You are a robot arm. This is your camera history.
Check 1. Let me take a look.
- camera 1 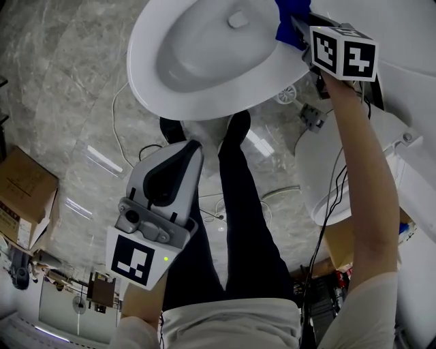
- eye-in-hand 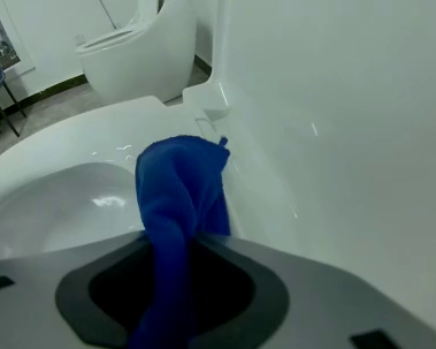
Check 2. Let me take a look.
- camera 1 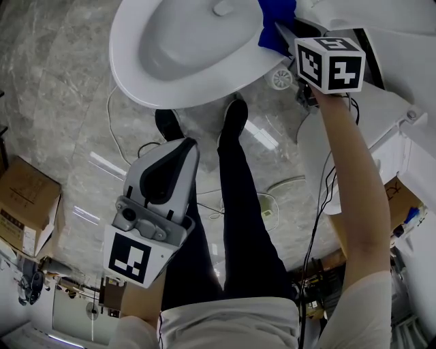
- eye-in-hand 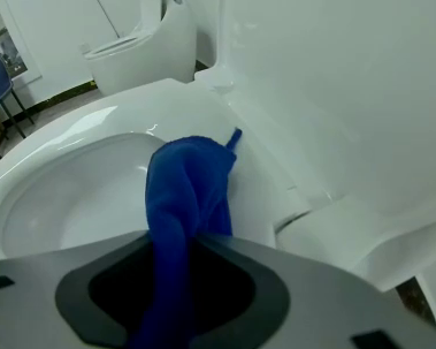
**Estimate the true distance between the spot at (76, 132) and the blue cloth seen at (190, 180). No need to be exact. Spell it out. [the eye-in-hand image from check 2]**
twenty-six centimetres

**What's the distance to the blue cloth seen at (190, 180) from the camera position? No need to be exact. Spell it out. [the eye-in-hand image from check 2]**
ten centimetres

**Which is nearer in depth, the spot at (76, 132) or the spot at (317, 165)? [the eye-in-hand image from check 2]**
the spot at (317, 165)

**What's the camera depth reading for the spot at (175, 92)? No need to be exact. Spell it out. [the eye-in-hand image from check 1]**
ninety-one centimetres

